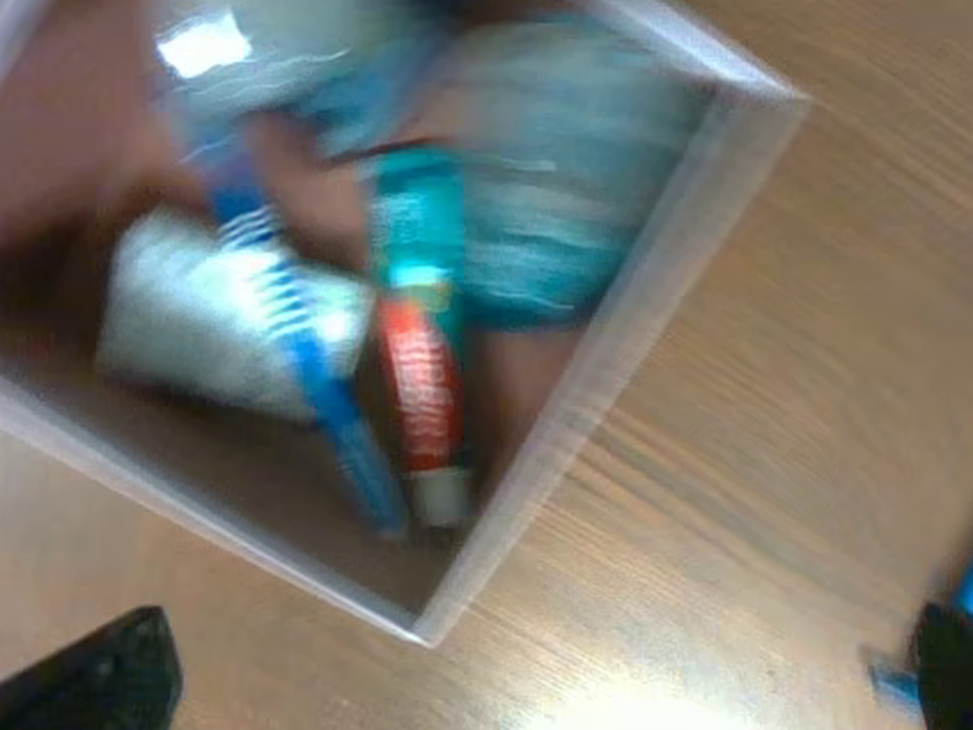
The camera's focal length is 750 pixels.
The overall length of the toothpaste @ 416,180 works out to 147 mm.
